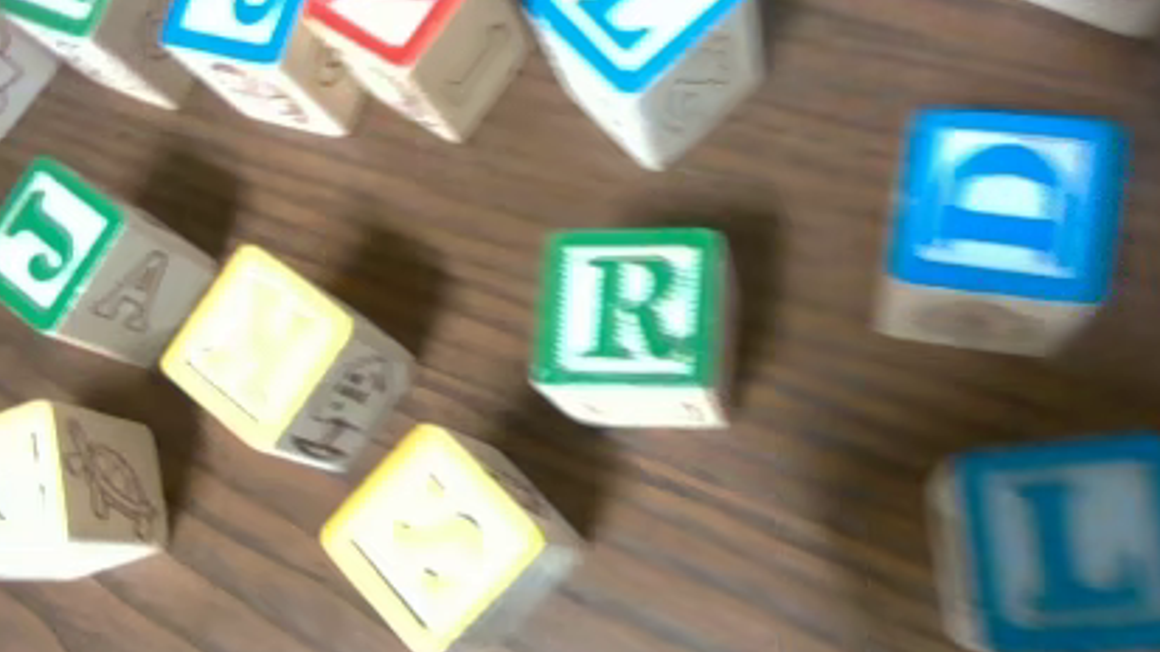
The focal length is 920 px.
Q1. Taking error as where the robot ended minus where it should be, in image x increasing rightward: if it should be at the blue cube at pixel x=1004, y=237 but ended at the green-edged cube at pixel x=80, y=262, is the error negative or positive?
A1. negative

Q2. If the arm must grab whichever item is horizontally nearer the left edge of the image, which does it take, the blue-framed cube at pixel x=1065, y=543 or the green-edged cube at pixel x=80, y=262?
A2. the green-edged cube

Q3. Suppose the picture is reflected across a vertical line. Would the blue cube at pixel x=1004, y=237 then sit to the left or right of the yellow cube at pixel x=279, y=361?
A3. left

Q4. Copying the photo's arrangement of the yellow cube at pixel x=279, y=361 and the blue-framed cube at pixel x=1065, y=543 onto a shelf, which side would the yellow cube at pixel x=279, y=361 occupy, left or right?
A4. left

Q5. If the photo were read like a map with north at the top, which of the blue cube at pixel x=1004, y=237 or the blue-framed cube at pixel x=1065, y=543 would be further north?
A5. the blue cube

